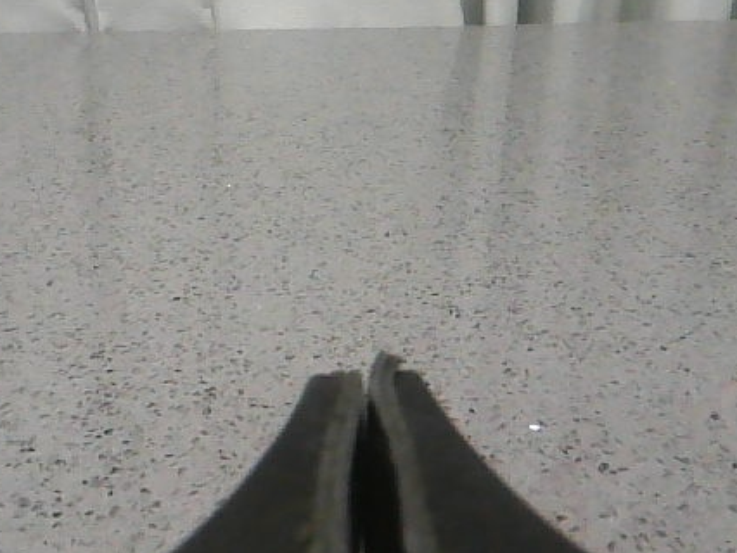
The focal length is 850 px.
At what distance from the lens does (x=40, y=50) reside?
0.60 m

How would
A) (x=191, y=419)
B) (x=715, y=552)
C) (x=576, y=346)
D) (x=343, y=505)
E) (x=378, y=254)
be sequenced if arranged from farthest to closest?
1. (x=378, y=254)
2. (x=576, y=346)
3. (x=191, y=419)
4. (x=715, y=552)
5. (x=343, y=505)

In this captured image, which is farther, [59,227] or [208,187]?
[208,187]

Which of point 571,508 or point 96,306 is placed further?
point 96,306

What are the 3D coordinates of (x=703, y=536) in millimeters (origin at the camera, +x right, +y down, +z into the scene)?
(77, 60, 201)

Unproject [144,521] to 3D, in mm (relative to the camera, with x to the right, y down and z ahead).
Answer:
(-53, 58, 205)

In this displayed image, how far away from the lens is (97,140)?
1.430 feet

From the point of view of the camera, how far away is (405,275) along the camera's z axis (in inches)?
12.19

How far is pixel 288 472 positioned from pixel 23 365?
0.20m

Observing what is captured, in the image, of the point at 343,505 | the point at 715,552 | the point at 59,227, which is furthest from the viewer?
the point at 59,227

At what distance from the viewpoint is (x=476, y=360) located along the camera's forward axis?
263 millimetres

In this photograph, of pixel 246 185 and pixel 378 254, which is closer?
pixel 378 254

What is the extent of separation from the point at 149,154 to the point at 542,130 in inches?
8.03

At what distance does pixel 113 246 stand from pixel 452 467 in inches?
10.50

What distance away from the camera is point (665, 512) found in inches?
8.16

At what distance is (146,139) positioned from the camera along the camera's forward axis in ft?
1.44

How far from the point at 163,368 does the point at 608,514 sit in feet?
0.44

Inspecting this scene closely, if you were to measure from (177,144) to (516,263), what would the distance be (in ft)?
0.66

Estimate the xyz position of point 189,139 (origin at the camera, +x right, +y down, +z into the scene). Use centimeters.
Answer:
(-9.3, -7.2, 43.8)

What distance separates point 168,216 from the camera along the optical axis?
1.165 ft

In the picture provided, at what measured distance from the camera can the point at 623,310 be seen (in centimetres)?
28.7

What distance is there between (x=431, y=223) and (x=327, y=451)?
0.26 meters

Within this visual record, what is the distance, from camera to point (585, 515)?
206 millimetres
